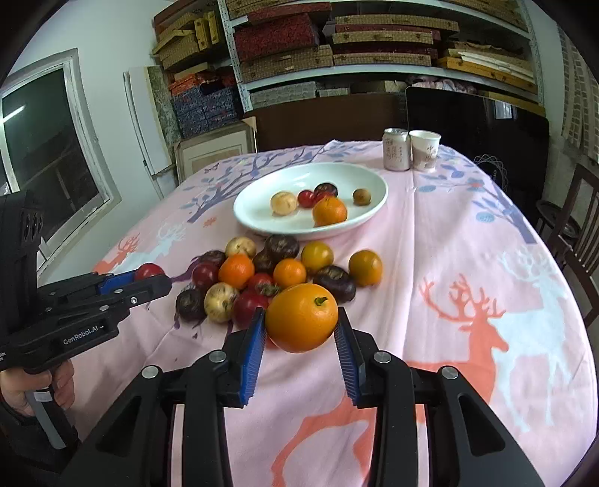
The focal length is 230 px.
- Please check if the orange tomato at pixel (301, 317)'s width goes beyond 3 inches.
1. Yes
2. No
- 2
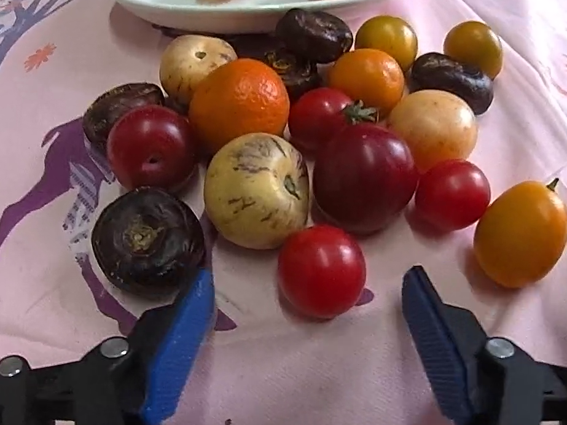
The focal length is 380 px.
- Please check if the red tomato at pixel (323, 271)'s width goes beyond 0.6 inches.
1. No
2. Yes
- 2
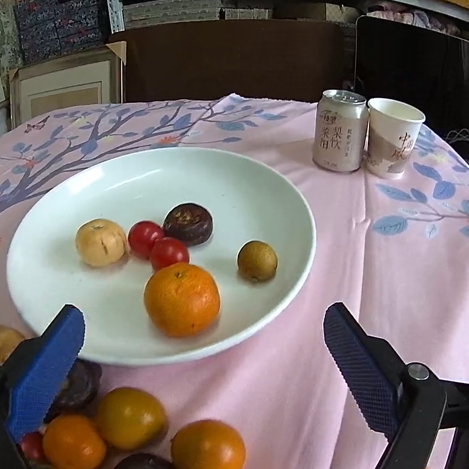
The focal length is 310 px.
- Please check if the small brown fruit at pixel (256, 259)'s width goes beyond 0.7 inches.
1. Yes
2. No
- 1
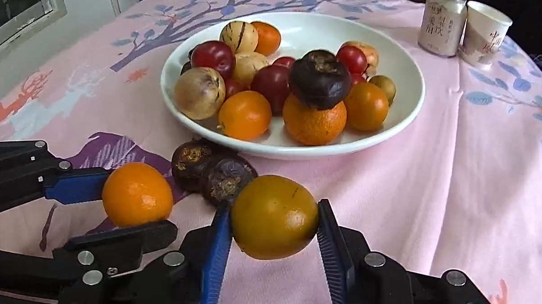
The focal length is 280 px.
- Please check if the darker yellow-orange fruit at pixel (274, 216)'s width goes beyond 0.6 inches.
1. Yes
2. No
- 1
